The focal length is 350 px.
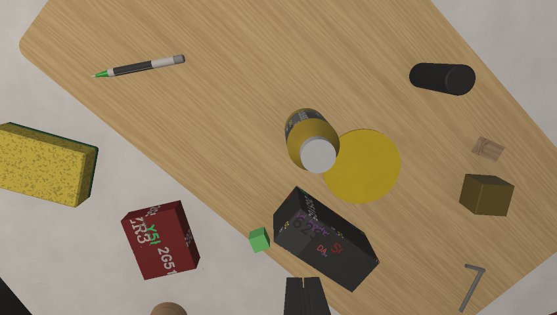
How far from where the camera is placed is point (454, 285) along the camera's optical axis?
47.1 cm

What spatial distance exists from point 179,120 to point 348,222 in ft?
0.783

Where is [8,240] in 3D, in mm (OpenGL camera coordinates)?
(-339, -104, -440)

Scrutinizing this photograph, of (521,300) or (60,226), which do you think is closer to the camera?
(60,226)

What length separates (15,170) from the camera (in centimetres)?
38.1

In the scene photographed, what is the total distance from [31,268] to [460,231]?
55.2 cm

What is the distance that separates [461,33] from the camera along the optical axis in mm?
381

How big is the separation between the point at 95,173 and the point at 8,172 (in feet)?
0.277

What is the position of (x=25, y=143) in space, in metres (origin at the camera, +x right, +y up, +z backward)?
(-0.269, 0.015, -0.373)

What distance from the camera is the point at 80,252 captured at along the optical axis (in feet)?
1.465

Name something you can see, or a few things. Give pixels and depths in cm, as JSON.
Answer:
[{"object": "pen", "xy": [142, 66], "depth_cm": 37.5}, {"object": "cylinder", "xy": [443, 77], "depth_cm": 31.3}, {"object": "box", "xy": [323, 239], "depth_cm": 37.1}, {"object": "cube", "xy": [259, 239], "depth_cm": 42.4}, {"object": "coaster", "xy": [364, 167], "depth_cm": 41.7}, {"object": "bottle", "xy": [311, 140], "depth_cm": 29.4}]

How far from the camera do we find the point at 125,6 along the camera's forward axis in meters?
0.367

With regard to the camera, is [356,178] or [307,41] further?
[356,178]

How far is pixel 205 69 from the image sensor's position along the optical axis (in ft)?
1.268

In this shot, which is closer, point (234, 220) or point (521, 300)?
point (234, 220)

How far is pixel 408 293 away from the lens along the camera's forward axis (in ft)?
1.551

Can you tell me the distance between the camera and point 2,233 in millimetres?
437

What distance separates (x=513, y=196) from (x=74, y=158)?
518 mm
